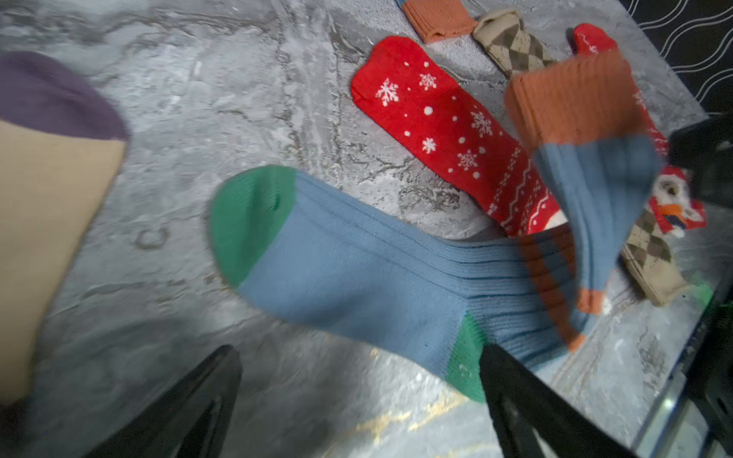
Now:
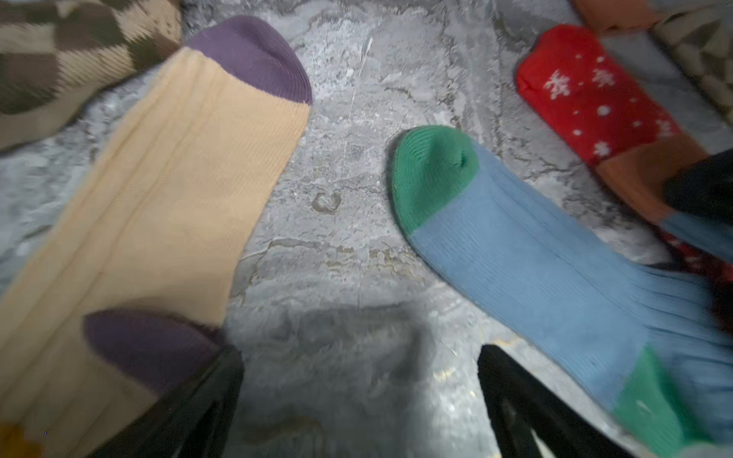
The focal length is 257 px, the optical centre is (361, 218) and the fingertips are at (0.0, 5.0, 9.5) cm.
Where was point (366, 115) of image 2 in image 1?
[196, 142]
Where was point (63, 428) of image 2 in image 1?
out of view
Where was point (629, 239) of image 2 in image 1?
[457, 217]
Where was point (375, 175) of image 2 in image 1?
[208, 201]
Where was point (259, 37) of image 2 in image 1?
[48, 75]
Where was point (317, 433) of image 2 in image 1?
out of view
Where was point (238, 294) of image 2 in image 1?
[46, 357]
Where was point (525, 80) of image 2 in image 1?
[358, 91]
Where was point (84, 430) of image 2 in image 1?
out of view
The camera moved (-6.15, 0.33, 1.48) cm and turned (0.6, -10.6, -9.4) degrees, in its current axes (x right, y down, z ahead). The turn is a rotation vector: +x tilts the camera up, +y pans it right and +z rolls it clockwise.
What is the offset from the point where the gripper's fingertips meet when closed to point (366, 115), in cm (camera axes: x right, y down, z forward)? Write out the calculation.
In image 1: (196, 142)
Lens distortion: small
Corrected for the turn = (196, 142) rotated by (-0.6, 10.6, 9.4) degrees = (269, 132)
Parallax in x = 269 - 366 = -97 px
Pixels from centre = 269 - 361 = -92 px
Depth = (focal length · move right - pixels from centre · move ahead) / parallax = (257 · (-6.15) - (-92) · 1.48) / (-97) = (-1580.55 - (-136.16)) / (-97) = -1444.39 / (-97) = 14.9 cm
Right of the camera ≈ 0.3 cm
Down from the camera ≈ -5.5 cm
Offset = (right, down, depth) - fingertips = (0.3, -5.5, 14.9) - (0.0, 5.0, 9.5) = (0.3, -10.5, 5.4) cm
Is that point where the fingertips would close? no
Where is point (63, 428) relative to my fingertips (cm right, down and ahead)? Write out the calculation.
In image 1: out of view, so can't triangulate
Depth ≈ 8.5 cm
Right of the camera ≈ -9.9 cm
Down from the camera ≈ 6.6 cm
Offset = (right, down, depth) - fingertips = (-9.9, 6.6, 8.5) - (0.0, 5.0, 9.5) = (-9.9, 1.6, -1.0) cm
Is that point where the fingertips would close? no
